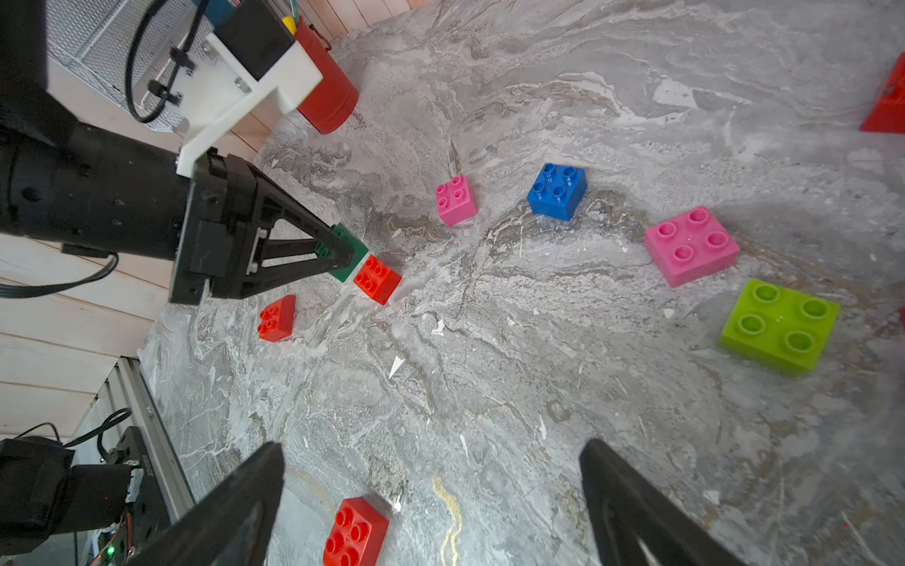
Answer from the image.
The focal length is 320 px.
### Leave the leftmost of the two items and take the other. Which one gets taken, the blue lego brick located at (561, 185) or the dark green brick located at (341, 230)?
The blue lego brick.

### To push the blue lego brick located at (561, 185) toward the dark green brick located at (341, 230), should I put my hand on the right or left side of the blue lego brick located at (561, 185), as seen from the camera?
Right.

